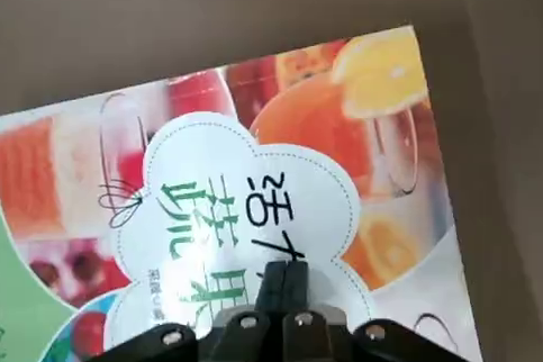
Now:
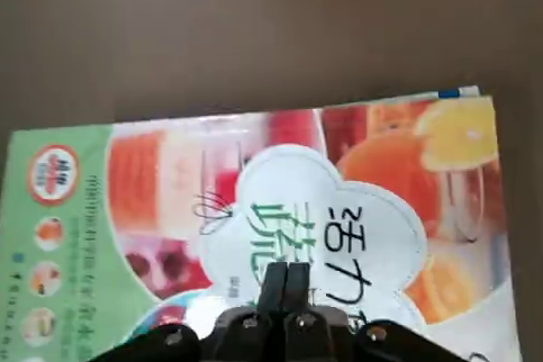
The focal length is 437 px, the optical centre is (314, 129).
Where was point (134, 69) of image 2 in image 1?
[37, 52]
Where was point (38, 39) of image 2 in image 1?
out of view
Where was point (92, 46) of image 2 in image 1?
out of view
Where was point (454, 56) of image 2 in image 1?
[388, 16]
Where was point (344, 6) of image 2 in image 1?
out of view
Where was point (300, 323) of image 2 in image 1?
on the gripper
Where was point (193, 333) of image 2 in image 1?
on the gripper
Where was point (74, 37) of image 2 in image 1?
out of view
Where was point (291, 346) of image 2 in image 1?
on the gripper
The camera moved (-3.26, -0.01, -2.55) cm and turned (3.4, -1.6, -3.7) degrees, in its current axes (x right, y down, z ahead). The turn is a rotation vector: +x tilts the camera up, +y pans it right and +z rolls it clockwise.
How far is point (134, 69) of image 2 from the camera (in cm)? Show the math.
In image 1: (37, 52)
Lens distortion: small
With the camera's turn undone = (37, 52) rotated by (-3.4, 1.6, 3.7) degrees = (61, 63)
Parallax in x = 61 - 134 = -73 px
Pixels from centre = 61 - 314 = -253 px
Depth = (focal length · move right - pixels from centre · move ahead) / parallax = (437 · (-3.26) - (-253) · (-2.55)) / (-73) = (-1424.62 - 645.15) / (-73) = -2069.77 / (-73) = 28.4 cm
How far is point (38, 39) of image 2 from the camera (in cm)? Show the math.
In image 1: out of view, so can't triangulate
Depth by eye ≈ 29.8 cm
